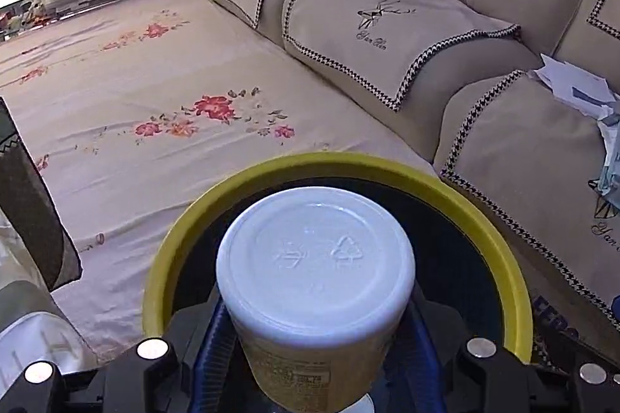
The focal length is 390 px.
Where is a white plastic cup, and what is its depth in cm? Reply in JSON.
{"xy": [314, 257], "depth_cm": 9.0}
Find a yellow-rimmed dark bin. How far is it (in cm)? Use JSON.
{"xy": [499, 269], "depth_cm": 23.2}
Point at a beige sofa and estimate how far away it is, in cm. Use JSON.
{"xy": [506, 27], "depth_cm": 106.2}
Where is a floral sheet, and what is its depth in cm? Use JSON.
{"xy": [161, 104], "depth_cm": 113.9}
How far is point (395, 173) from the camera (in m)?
0.28
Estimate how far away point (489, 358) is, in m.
0.07
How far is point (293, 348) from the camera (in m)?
0.08
